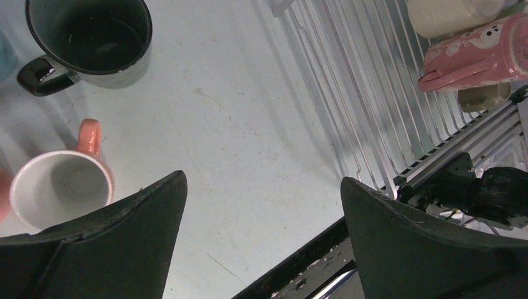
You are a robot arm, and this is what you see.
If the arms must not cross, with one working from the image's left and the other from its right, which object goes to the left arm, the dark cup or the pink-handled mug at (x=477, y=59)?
the dark cup
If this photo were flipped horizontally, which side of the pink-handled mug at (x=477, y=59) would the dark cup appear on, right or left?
right
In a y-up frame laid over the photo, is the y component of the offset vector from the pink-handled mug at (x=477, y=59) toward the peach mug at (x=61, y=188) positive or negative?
negative
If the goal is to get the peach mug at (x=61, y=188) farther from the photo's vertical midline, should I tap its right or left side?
right
